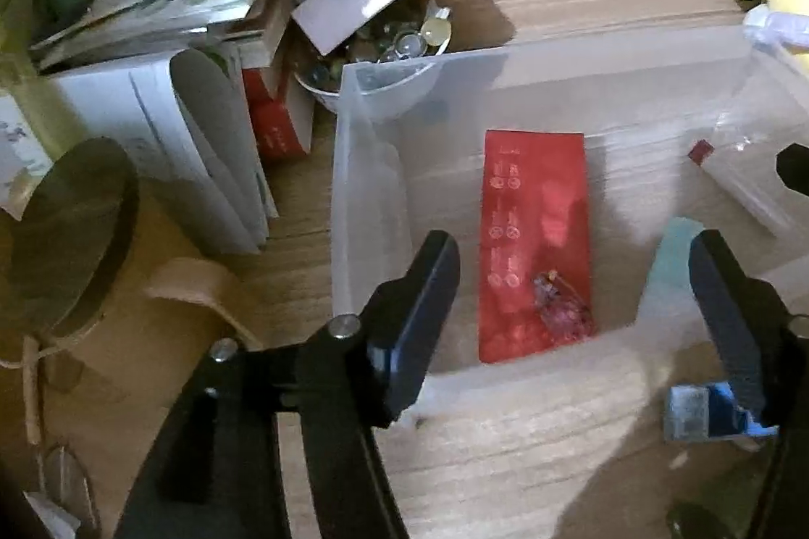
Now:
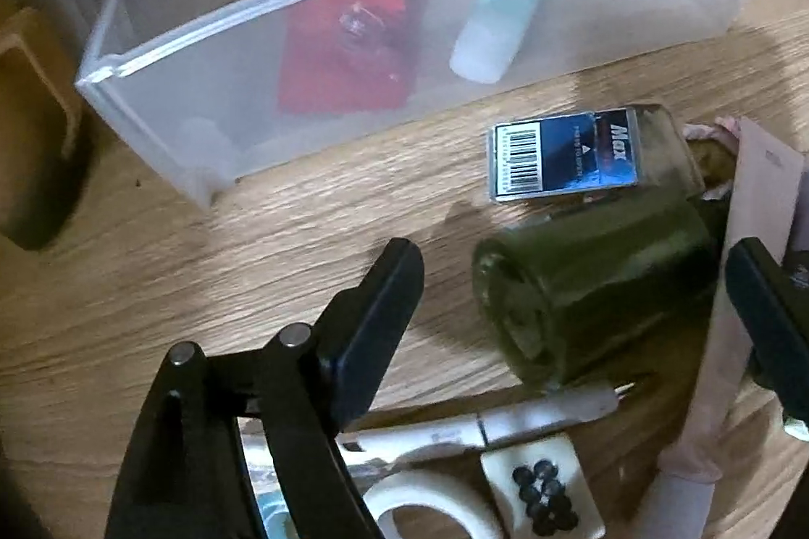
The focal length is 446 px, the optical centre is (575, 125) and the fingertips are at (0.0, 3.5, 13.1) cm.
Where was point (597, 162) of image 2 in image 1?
[749, 421]
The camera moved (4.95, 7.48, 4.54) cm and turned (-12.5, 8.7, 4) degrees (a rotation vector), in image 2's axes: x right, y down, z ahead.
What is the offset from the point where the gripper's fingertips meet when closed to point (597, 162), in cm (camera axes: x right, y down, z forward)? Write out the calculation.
Same point in image 1: (749, 421)
Lens distortion: too large to triangulate
Depth: about 14.2 cm
Right of the camera = (x - centre x) * depth / focal length = (597 - 575) * 14.2 / 446 = 0.7 cm
Down from the camera = (y - centre y) * depth / focal length = (162 - 125) * 14.2 / 446 = 1.2 cm
Offset = (right, down, depth) - fingertips = (0.7, 1.2, 14.2) - (0.0, 3.5, 13.1) = (0.7, -2.3, 1.1) cm
Between the fingers? no
